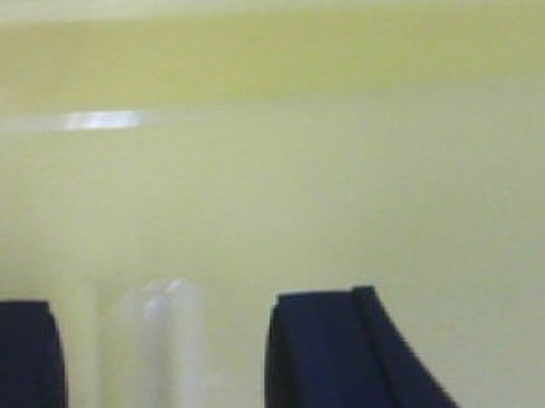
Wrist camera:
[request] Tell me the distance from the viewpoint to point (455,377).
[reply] Looks like 22cm.
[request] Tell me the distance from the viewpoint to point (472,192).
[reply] Looks like 24cm.
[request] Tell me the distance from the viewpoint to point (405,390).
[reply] Looks like 9cm.
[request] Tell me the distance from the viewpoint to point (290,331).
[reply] Looks like 10cm.
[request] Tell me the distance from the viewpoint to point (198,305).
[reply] Looks like 20cm.
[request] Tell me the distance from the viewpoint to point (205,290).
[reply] Looks like 20cm.
